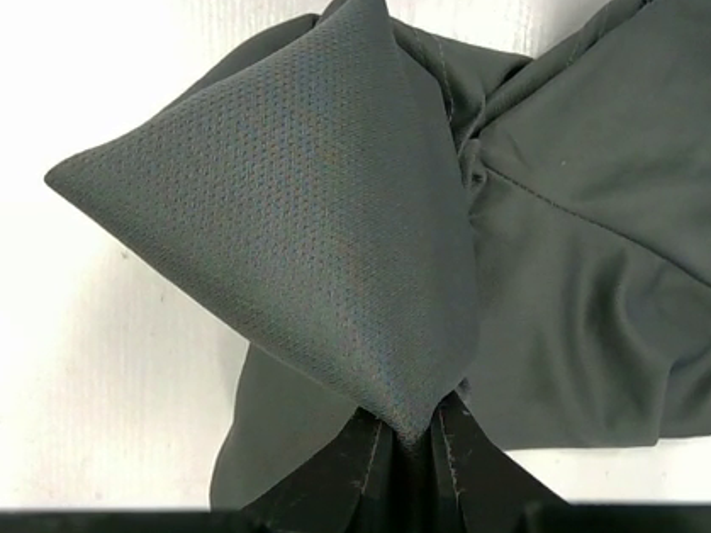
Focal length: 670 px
(1) depth from camera for the spot at pixel (117, 472)
(Unit: metres) A rough figure will do. Answer in JSON.
Solution: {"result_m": 0.26}
(2) depth from camera for the spot at pixel (618, 201)
(Unit: metres) A rough figure will do. Answer in JSON.
Solution: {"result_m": 0.26}
(3) depth from camera for the spot at pixel (285, 124)
(Unit: metres) A rough figure will do. Answer in JSON.
Solution: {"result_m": 0.12}
(4) depth from camera for the spot at pixel (31, 481)
(Unit: metres) A rough figure will do. Answer in JSON.
Solution: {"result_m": 0.26}
(5) depth from camera for the spot at pixel (187, 299)
(Unit: metres) A rough figure will do. Answer in JSON.
Solution: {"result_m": 0.26}
